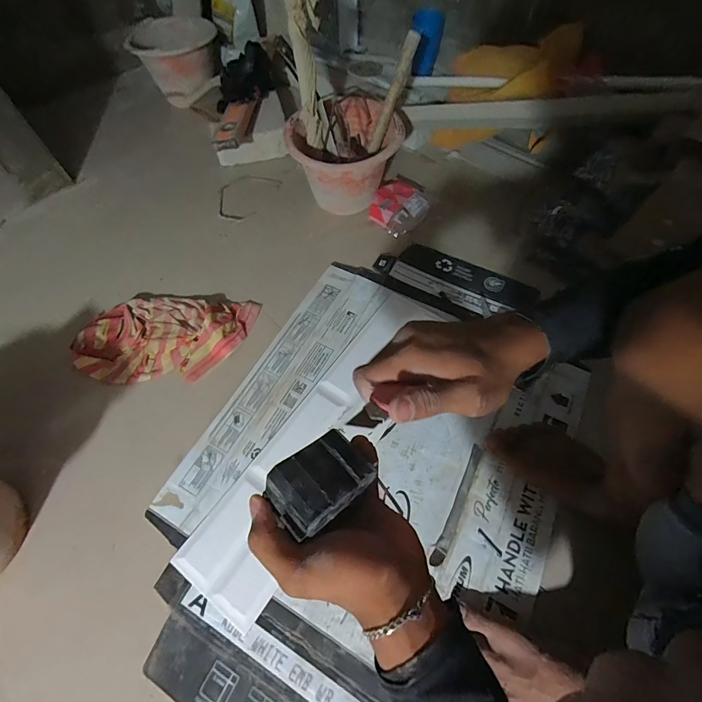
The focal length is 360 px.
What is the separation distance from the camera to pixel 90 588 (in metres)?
0.510

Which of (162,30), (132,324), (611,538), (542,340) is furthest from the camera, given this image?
(162,30)

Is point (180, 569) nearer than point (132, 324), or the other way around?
point (180, 569)

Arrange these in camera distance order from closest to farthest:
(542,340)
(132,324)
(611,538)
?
1. (542,340)
2. (611,538)
3. (132,324)

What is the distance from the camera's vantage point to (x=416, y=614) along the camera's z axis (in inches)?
9.15

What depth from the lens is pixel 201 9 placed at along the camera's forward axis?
1.019 m

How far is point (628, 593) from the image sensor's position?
50.3 cm

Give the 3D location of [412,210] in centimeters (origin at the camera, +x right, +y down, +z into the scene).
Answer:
(14.1, -32.0, 82.5)

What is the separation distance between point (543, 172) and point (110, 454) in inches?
43.32

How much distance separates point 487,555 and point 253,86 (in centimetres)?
106.6

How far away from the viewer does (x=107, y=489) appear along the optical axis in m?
0.561

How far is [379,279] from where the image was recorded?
764 mm

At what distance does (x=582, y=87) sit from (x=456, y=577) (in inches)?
34.52

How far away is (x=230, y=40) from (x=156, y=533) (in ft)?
3.897

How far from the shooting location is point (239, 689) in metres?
0.465

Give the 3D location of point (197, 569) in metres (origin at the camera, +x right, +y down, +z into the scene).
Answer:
(-0.220, 0.313, 0.518)

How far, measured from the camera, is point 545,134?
811 mm

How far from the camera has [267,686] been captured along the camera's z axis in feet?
1.531

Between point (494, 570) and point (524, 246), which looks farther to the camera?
point (524, 246)

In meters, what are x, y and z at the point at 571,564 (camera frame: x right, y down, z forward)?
(0.320, 0.309, 0.525)

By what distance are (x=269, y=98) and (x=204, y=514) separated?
3.063 ft

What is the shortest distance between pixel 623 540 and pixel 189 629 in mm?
622

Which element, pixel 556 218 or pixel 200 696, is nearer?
pixel 200 696
